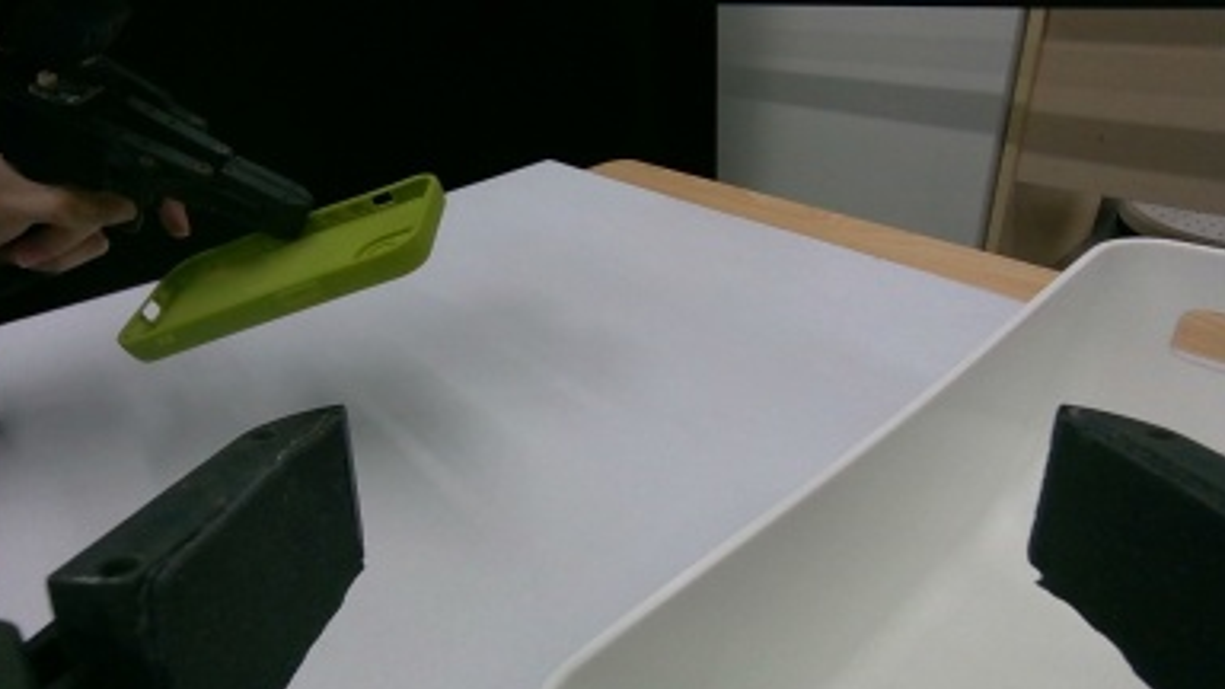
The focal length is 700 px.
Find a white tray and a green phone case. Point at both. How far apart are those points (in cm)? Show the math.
White tray: at (862, 639), depth ≈ 22.1 cm
Green phone case: at (263, 279), depth ≈ 31.4 cm
Gap in the image plane ≈ 27.3 cm
Depth gap = 31.4 - 22.1 = 9.3 cm
Distance = √(gap in the image plane² + depth gap²) = √(27.3² + 9.3²) = 28.8 cm
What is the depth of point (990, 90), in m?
1.322
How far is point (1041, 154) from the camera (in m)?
1.333
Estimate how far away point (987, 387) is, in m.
0.212
